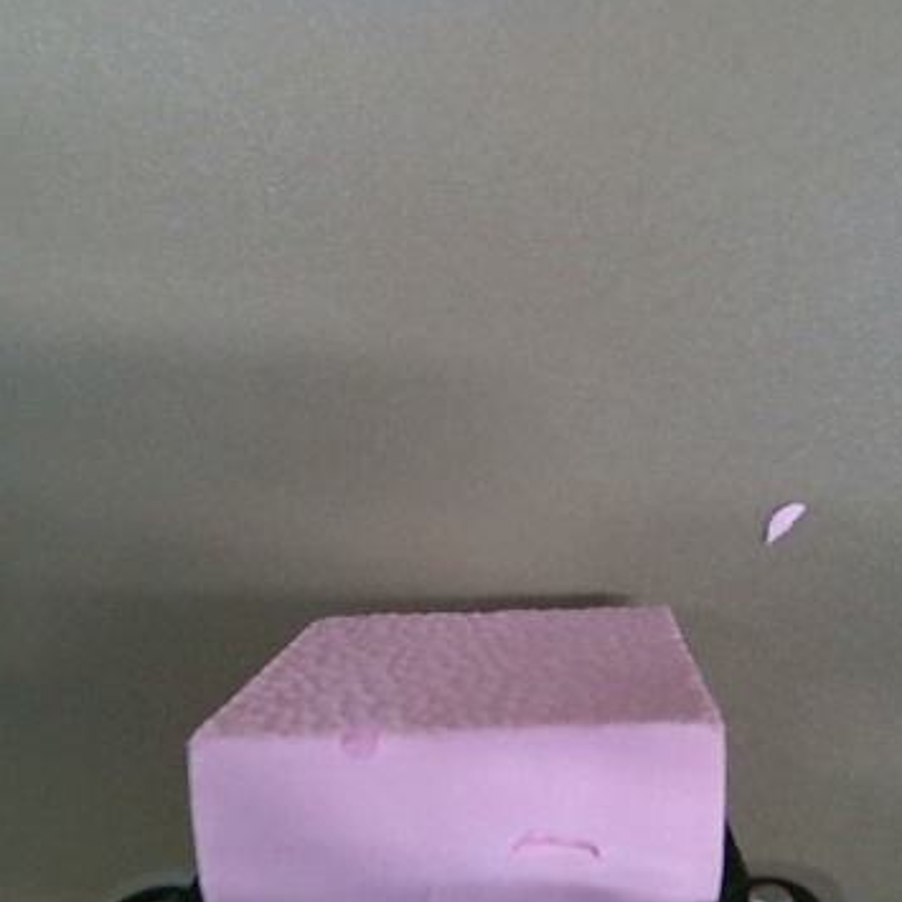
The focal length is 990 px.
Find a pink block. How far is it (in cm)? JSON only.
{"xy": [461, 809], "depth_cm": 10.7}
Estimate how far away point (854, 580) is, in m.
0.177
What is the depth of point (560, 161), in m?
0.173
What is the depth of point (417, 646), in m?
0.147
